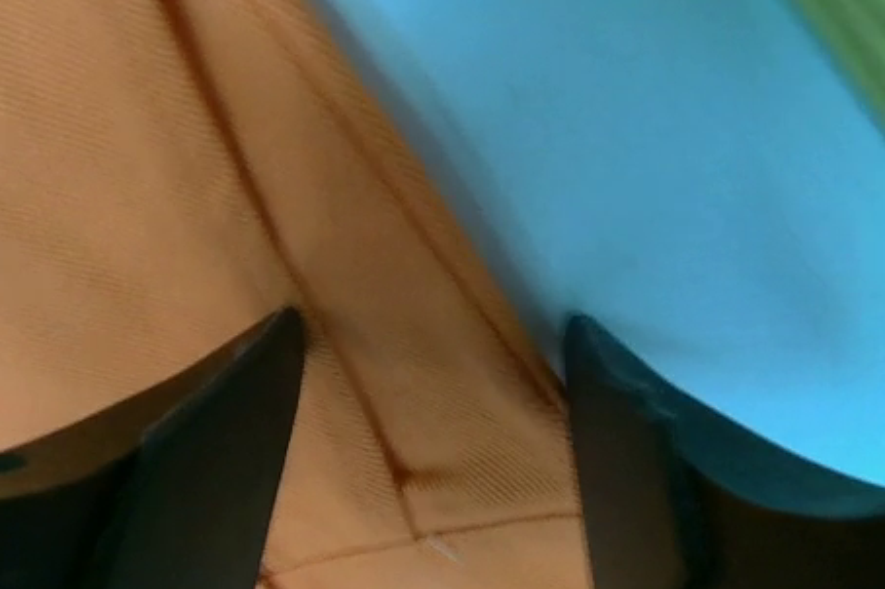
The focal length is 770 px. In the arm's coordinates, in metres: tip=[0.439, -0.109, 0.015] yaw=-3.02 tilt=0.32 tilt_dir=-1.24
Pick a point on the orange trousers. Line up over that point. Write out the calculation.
Orange trousers: at (112, 151)
Spot straight below the gripper: (424, 307)
Offset right in the picture ≈ -0.053 m
Offset up in the picture ≈ 0.033 m
Picture right, in the arm's axes = (cos(yaw), sin(yaw)) = (cos(-3.02), sin(-3.02)) = (-0.993, -0.121)
Picture up, in the arm's axes = (-sin(yaw), cos(yaw)) = (0.121, -0.993)
Move = offset right * picture right + offset up * picture up = -0.053 * (-0.993, -0.121) + 0.033 * (0.121, -0.993) = (0.057, -0.026) m
Target = tip + move = (0.439, -0.109) + (0.057, -0.026) = (0.496, -0.135) m
Length of the move = sqrt(0.057^2 + (-0.026)^2) = 0.063 m
Lined up already (within 0.02 m)? 0.063 >= 0.02, so no
